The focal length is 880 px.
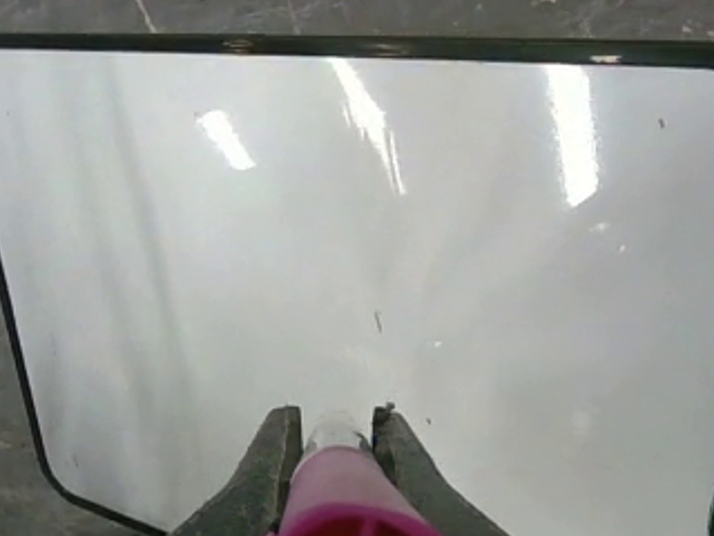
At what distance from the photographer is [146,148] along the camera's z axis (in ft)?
0.98

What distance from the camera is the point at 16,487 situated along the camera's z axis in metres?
0.45

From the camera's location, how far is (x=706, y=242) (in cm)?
20.9

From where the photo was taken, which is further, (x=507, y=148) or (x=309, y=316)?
(x=309, y=316)

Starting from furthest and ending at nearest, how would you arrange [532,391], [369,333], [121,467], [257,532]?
[121,467]
[369,333]
[532,391]
[257,532]

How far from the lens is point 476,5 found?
0.41 metres

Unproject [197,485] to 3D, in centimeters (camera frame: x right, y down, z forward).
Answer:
(-6.4, 8.8, 34.7)

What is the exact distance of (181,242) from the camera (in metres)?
0.30

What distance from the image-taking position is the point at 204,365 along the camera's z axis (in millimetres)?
319

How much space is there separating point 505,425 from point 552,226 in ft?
0.21

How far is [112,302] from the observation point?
33.5 cm

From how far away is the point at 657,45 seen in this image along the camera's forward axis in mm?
204

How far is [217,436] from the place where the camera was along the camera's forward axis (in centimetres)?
32.9

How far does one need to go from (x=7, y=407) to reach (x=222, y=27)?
0.776ft

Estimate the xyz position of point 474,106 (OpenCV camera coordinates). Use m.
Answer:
(0.030, -0.042, 0.229)

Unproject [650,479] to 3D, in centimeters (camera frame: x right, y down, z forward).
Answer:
(8.1, 5.9, 23.9)

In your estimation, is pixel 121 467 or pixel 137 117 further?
pixel 121 467

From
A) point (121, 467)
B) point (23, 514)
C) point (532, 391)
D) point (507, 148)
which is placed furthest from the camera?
point (23, 514)

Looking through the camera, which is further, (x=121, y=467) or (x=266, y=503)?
(x=121, y=467)

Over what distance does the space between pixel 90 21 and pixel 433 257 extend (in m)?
0.36

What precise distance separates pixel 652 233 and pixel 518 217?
0.04m

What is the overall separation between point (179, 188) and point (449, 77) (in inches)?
4.29

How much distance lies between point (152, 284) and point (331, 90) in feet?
0.37
